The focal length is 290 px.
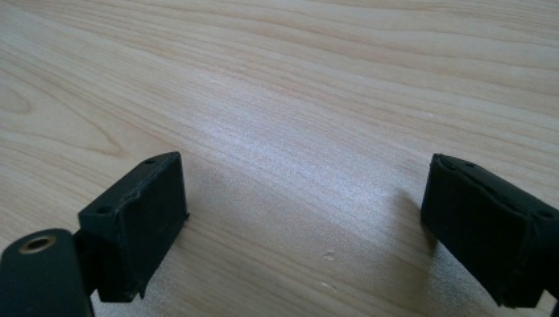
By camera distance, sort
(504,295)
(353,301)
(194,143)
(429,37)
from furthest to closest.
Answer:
(429,37)
(194,143)
(353,301)
(504,295)

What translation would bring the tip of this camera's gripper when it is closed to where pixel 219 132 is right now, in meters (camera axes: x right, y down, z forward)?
(-0.033, -0.017, 0.002)

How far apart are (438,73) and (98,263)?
143 mm

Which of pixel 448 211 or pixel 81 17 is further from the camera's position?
pixel 81 17

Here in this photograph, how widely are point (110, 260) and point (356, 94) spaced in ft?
0.345

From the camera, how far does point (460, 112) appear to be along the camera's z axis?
118mm

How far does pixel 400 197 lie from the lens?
0.334 ft

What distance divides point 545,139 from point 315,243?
10.1 cm

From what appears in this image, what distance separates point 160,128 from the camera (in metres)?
0.115

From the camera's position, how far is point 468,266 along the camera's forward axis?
73mm

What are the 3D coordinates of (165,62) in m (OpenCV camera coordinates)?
(-0.052, -0.044, 0.131)

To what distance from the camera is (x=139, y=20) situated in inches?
5.69

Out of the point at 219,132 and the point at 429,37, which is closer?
the point at 219,132

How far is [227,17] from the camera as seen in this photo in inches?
5.70

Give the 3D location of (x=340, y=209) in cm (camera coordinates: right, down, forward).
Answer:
(2.2, 1.8, 10.0)

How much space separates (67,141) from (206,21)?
8.4 centimetres

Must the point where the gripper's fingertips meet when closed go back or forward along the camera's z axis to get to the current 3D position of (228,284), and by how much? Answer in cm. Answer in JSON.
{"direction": "back", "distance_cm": 2.3}

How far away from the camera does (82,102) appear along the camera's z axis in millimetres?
122

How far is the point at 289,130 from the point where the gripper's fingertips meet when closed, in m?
0.018

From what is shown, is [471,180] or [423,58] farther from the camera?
[423,58]

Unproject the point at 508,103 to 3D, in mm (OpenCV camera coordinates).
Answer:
(97, -23, 120)

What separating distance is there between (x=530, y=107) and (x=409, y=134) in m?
0.055

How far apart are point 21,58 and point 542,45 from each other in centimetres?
24.5

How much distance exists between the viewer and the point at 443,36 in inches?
5.46

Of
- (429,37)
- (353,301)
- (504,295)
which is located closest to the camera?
(504,295)

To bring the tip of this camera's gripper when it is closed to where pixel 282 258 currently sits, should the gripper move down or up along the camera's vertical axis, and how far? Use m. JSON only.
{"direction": "down", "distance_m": 0.026}

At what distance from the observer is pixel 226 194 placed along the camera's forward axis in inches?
4.04
